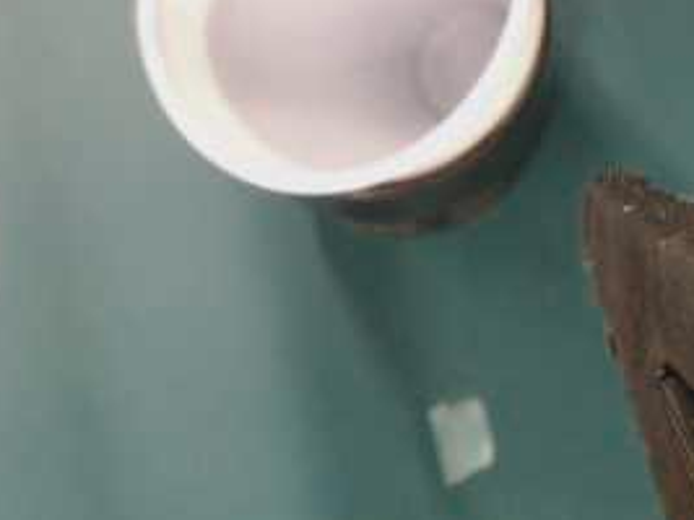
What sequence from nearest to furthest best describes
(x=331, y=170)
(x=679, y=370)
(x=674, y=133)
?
(x=679, y=370) → (x=331, y=170) → (x=674, y=133)

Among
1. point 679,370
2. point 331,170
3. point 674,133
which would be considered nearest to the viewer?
point 679,370

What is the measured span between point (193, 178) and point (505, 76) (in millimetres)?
116

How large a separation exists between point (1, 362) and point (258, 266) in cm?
6.8

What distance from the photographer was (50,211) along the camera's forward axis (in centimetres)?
41.0

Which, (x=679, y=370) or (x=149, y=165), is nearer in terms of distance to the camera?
(x=679, y=370)

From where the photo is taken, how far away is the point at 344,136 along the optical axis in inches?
13.60

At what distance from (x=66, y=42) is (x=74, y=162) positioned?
0.032m

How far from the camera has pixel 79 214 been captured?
40.8cm

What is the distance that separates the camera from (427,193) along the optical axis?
346mm

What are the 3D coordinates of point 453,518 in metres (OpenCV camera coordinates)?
(0.024, 0.059, 0.376)

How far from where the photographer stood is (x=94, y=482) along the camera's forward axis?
1.287 feet

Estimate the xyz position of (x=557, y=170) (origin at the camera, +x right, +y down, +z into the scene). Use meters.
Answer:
(0.050, -0.021, 0.390)

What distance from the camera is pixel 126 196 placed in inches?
16.02

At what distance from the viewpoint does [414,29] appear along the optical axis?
356 millimetres

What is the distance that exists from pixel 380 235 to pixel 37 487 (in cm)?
10.3

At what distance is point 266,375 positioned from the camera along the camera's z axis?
1.282ft

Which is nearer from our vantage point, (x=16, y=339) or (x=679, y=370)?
(x=679, y=370)

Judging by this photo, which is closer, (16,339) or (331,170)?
(331,170)

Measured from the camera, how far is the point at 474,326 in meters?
0.385

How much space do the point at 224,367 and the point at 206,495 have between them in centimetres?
3.1

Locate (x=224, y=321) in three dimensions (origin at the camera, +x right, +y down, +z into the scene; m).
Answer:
(-0.030, 0.015, 0.395)
